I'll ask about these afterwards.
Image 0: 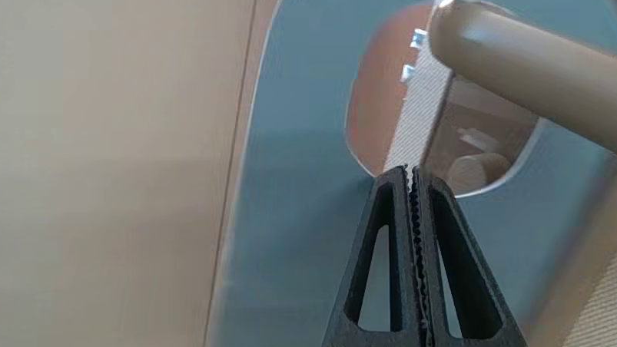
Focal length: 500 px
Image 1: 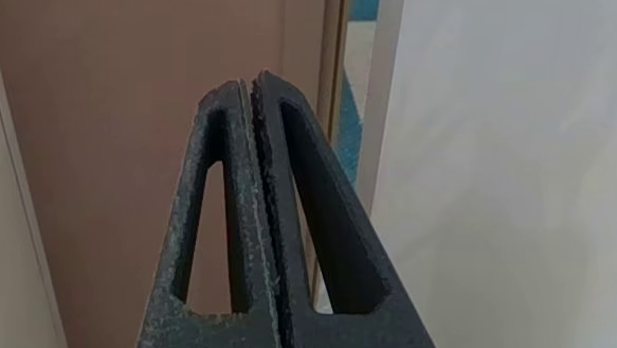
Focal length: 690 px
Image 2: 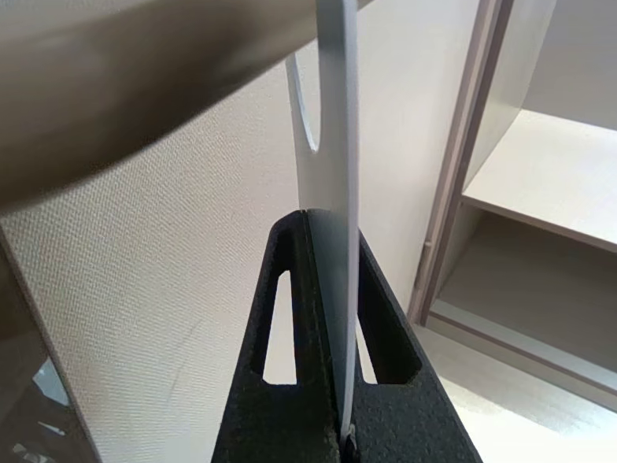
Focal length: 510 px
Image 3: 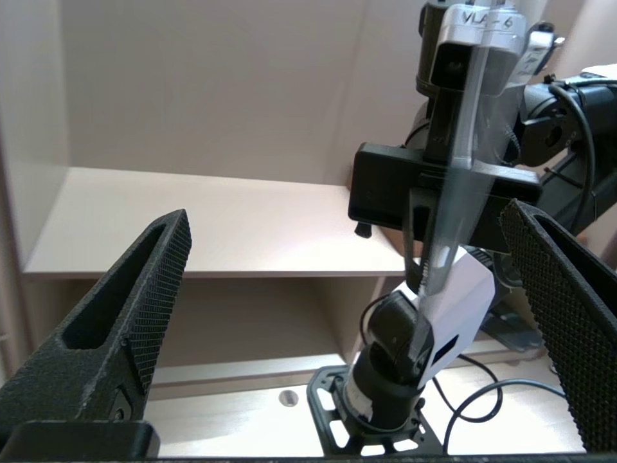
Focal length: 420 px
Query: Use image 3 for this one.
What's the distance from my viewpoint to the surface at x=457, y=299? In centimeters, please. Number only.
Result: 40.8
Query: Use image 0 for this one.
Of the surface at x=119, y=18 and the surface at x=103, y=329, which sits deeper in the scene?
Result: surface at x=103, y=329
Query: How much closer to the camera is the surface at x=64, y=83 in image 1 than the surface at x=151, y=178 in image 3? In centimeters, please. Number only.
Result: 52.6
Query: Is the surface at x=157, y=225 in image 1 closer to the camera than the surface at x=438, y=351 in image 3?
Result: no
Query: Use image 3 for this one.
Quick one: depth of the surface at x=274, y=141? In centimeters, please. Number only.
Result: 122.9
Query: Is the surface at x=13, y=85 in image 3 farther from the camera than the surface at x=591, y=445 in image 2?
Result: no
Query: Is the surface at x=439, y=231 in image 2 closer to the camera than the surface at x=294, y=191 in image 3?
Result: yes
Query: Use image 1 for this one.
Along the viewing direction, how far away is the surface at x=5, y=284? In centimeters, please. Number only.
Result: 51.7
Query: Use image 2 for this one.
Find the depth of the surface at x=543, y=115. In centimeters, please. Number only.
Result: 131.2
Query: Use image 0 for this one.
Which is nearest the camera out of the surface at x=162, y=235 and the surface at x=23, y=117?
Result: surface at x=23, y=117
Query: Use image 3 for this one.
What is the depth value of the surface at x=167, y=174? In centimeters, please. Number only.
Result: 119.2
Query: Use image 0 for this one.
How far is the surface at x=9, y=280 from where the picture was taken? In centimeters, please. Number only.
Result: 49.1
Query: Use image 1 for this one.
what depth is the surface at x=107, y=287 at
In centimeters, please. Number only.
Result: 83.0
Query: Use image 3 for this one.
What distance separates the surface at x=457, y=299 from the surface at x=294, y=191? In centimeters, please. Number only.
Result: 89.8
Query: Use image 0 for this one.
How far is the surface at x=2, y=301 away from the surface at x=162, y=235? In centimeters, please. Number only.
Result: 15.6
